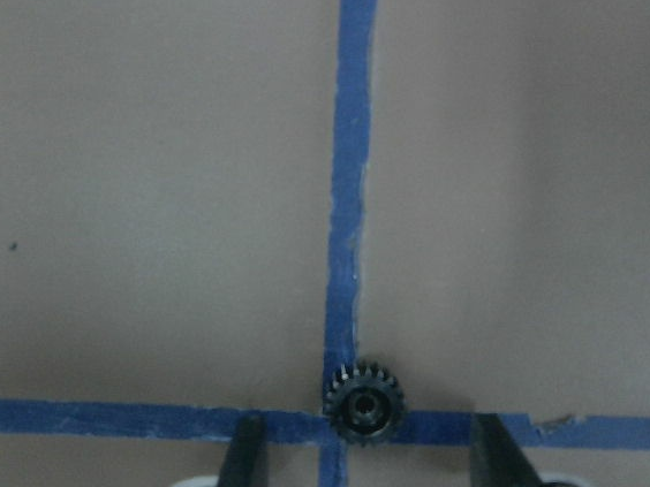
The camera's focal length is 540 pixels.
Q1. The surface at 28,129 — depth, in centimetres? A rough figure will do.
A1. 15 centimetres.

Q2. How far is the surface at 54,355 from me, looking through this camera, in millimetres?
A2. 159 millimetres.

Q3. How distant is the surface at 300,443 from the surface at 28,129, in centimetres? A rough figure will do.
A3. 12 centimetres.

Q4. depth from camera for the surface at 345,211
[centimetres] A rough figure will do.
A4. 15 centimetres.

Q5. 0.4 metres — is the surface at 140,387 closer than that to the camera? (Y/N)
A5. Y.

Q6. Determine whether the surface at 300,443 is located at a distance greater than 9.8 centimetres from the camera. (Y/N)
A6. Y.

